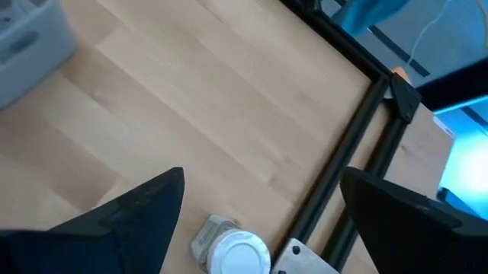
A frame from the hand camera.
Depth to the white-lidded jar at pixel (x=232, y=253), please. Measure in mm.
=> 178 mm
Please report the left/right offset of the white-lidded jar at pixel (x=232, y=253) from the gripper. Measure in mm.
=> Left: 18 mm
In this camera frame, is the white-lidded jar at pixel (x=232, y=253) above or below where the gripper is pointing, i.e. should it move up or down?
=> Down
